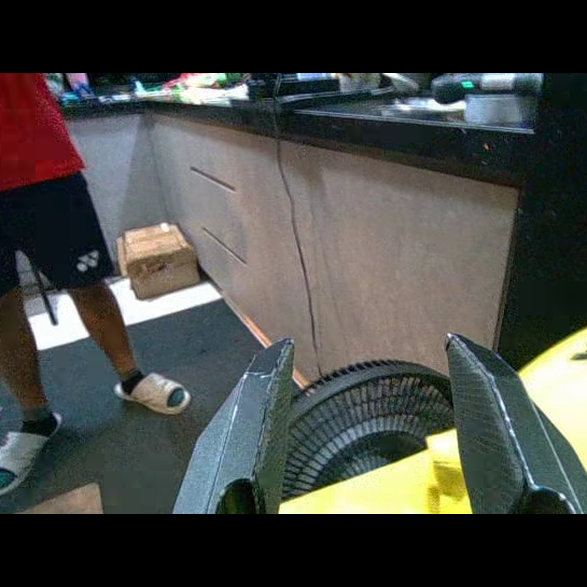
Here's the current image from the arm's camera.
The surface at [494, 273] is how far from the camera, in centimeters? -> Approx. 55.3 centimetres
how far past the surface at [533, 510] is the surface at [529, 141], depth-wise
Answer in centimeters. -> Approx. 37.4 centimetres
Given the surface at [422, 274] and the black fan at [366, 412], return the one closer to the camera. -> The black fan at [366, 412]
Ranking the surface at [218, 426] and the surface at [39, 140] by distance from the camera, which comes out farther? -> The surface at [39, 140]
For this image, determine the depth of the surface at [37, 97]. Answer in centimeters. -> Approx. 89.4 centimetres
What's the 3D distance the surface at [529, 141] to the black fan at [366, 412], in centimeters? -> Approx. 33.2 centimetres
